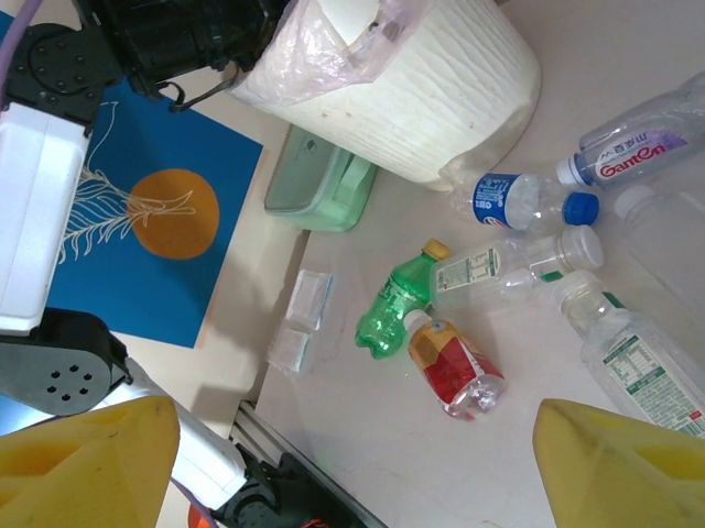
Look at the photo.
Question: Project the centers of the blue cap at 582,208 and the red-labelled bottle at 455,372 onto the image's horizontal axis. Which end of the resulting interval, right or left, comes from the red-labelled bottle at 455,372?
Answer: left

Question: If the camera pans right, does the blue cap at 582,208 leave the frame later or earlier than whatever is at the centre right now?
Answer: later

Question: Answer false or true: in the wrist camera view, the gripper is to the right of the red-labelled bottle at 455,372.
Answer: false

